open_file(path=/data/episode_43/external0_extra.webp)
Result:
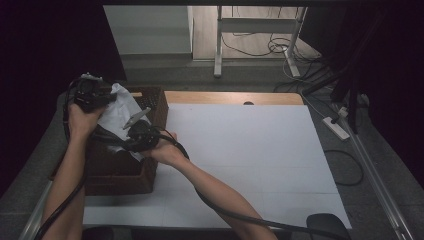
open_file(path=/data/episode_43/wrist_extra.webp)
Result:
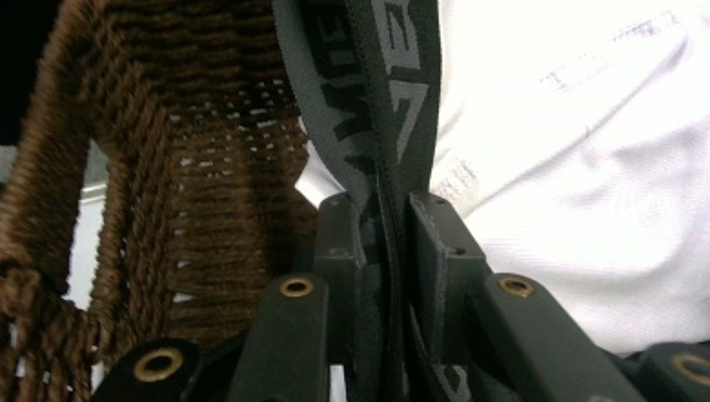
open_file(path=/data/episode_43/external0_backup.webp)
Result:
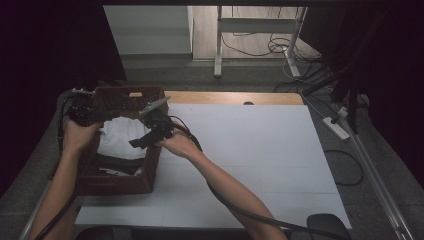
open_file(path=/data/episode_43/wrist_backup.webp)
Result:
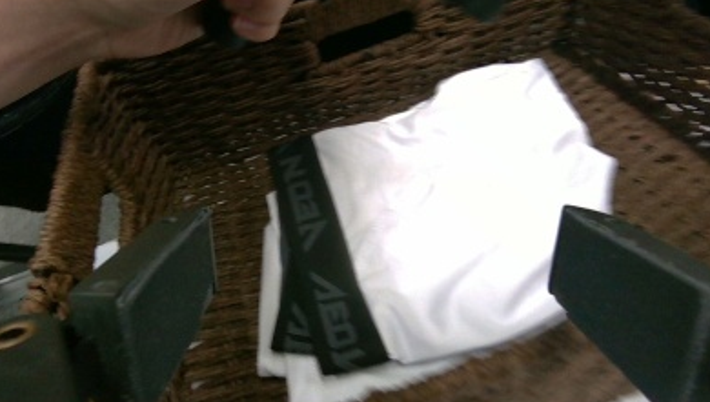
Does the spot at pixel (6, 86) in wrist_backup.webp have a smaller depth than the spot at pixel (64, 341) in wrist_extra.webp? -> no
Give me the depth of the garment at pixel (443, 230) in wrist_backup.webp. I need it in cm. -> 25 centimeters
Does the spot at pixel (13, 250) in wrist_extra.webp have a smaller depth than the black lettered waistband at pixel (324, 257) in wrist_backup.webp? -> yes
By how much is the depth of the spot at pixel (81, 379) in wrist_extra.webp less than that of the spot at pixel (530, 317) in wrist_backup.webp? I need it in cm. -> 8 centimeters
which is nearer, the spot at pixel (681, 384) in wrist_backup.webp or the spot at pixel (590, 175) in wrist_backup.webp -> the spot at pixel (681, 384) in wrist_backup.webp
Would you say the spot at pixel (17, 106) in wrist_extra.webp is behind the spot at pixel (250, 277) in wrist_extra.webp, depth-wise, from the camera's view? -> yes
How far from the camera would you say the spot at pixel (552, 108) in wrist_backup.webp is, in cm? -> 29 centimeters
